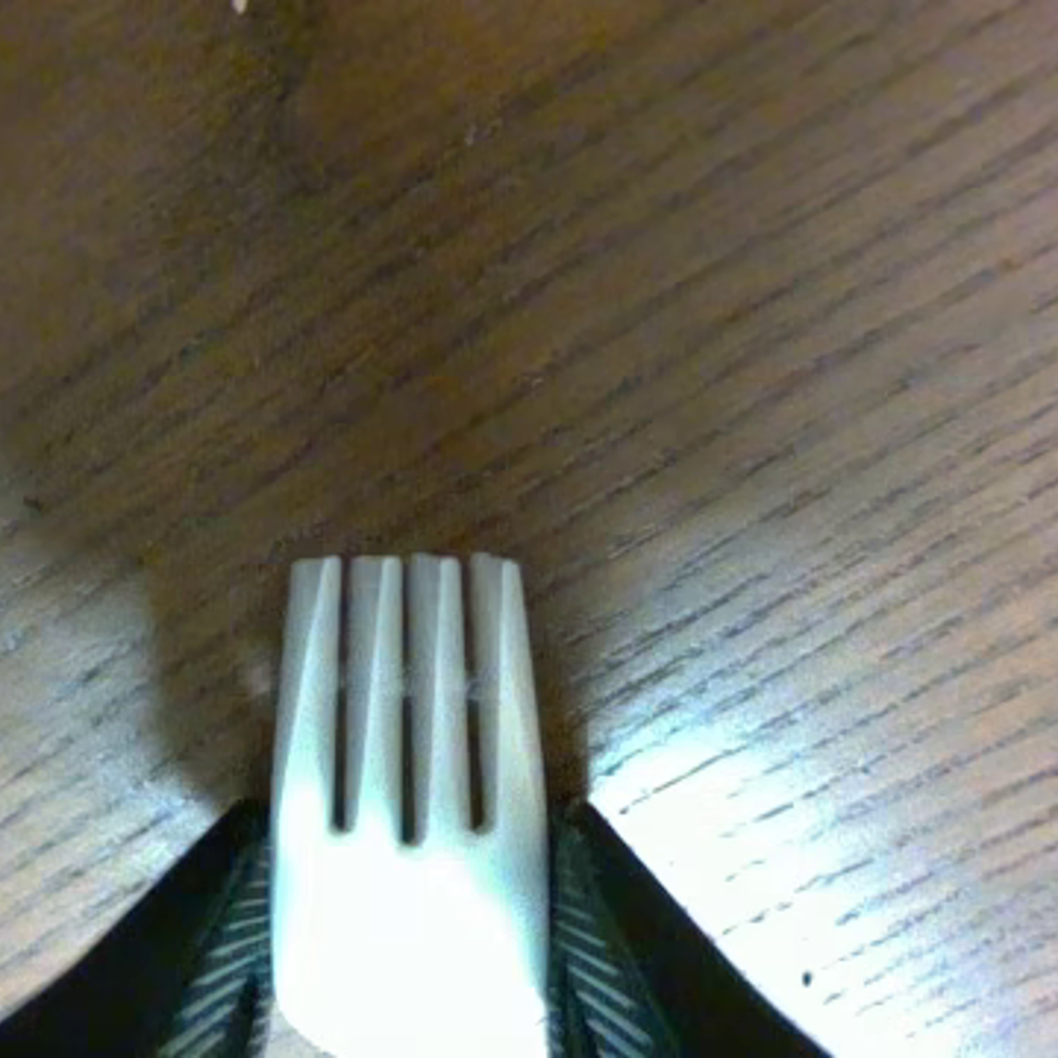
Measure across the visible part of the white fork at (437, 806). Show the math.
True span ~ 2.4 cm
Endpoints: (274, 806), (545, 806)
Apparent span = 545 - 274 = 271 px
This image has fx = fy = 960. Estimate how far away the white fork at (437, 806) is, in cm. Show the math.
Depth = focal length * true span / apparent span = 960 * 2.4 / 271 = 8.5 cm
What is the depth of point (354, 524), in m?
0.082
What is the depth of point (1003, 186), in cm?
7.1
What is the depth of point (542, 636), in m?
0.086
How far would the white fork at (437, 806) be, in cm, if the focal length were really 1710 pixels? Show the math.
Depth = focal length * true span / apparent span = 1710 * 2.4 / 271 = 15.1 cm
